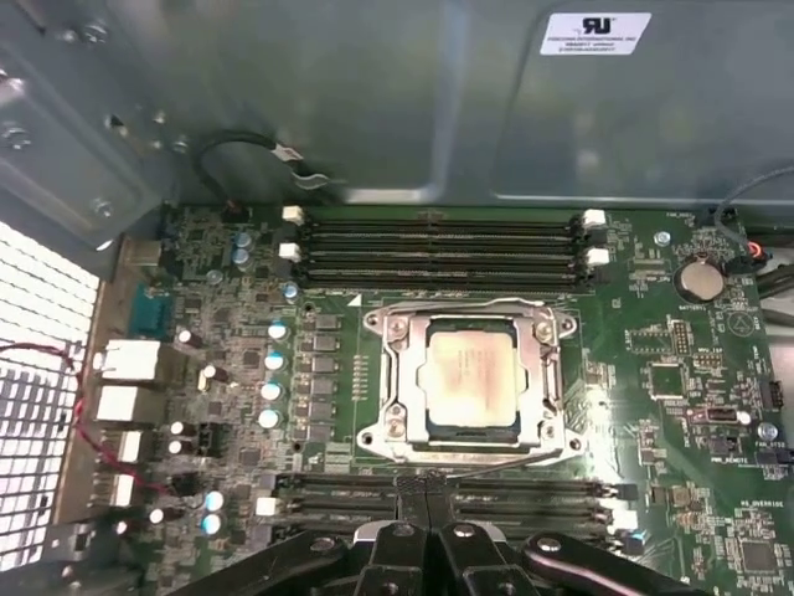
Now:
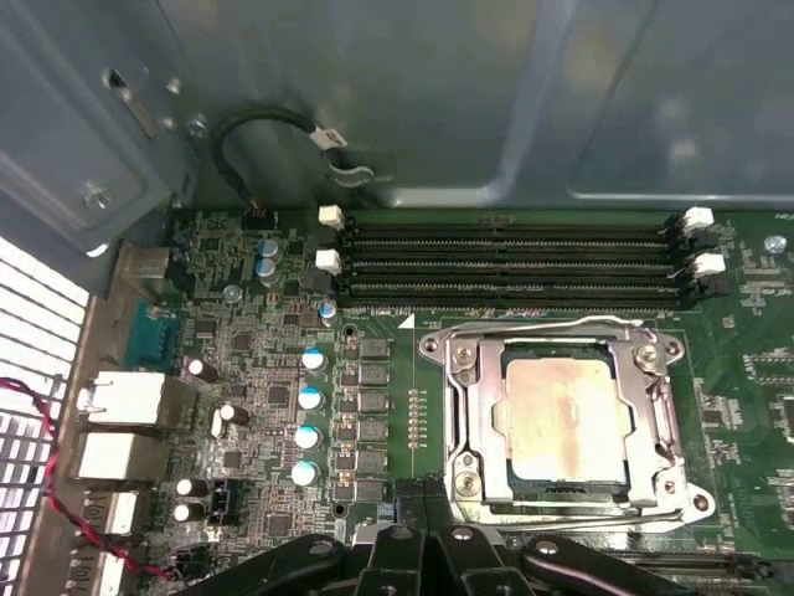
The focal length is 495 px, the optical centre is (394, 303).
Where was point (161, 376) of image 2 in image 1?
[158, 343]
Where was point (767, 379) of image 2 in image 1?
[641, 349]
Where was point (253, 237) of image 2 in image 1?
[231, 229]
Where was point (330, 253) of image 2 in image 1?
[291, 246]
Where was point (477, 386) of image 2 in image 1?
[406, 353]
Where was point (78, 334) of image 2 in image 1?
[92, 311]
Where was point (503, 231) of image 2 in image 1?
[436, 226]
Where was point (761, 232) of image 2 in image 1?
[652, 228]
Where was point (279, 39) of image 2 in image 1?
[240, 85]
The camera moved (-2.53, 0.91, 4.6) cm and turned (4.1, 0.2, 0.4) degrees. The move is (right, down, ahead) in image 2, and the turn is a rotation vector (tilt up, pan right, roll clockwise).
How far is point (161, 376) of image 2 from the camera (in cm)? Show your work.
Match in image 1: (158, 343)
Lens distortion: small
With the camera's turn undone = (158, 343) rotated by (-4.1, -0.2, -0.4) degrees = (154, 381)
Parallax in x = 154 - 161 = -7 px, too small to triangulate
Estimated depth: about 16.3 cm
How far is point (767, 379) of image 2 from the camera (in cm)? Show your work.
Match in image 1: (641, 349)
Lens distortion: small
With the camera's turn undone = (641, 349) rotated by (-4.1, -0.2, -0.4) degrees = (642, 383)
Parallax in x = 642 - 767 = -125 px
Pixels from centre = 642 - 394 = 248 px
Depth = (focal length * move right - pixels from centre * move ahead) / parallax = (495 * (-2.53) - 248 * 4.6) / (-125) = (-1252.35 - 1140.8) / (-125) = -2393.15 / (-125) = 19.1 cm
